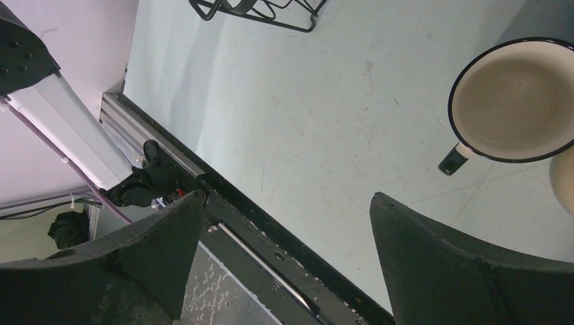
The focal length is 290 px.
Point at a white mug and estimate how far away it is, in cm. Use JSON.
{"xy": [511, 101], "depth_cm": 28.1}
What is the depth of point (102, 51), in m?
0.656
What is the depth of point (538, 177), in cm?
28.4
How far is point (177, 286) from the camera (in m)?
0.111
